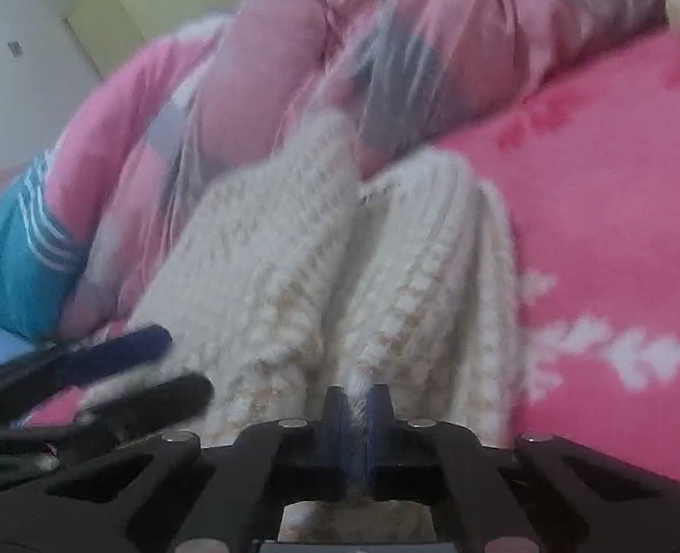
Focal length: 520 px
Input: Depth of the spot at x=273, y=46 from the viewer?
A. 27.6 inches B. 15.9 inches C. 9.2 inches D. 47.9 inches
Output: A
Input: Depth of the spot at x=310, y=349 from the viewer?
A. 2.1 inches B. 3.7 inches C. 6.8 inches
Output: C
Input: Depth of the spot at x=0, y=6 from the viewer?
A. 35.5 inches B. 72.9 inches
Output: B
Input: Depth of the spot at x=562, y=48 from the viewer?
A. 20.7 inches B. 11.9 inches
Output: A
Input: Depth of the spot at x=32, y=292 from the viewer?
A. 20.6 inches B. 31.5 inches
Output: B
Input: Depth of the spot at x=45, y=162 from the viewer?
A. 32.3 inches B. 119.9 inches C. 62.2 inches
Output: A
